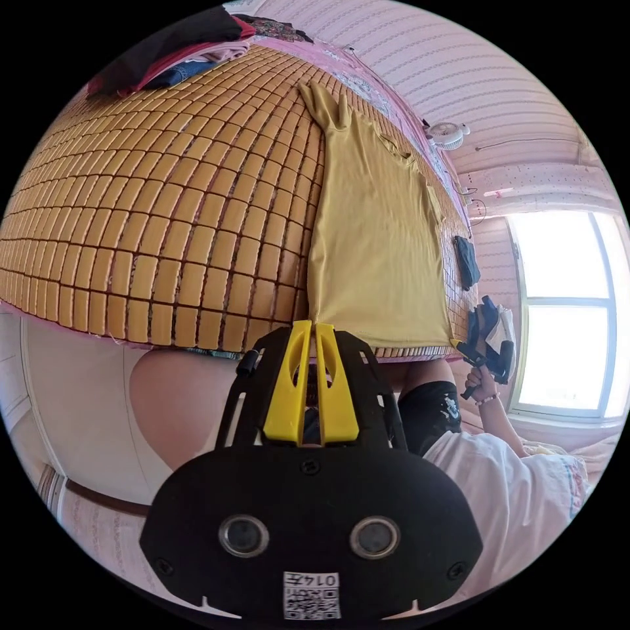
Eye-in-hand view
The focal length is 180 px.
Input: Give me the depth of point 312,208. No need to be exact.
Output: approx. 21 cm
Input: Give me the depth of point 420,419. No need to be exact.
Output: approx. 37 cm
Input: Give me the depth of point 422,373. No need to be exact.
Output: approx. 51 cm
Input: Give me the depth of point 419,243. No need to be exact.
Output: approx. 38 cm
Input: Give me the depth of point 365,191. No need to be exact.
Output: approx. 27 cm
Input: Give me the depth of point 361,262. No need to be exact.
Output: approx. 26 cm
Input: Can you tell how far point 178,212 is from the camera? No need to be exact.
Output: approx. 12 cm
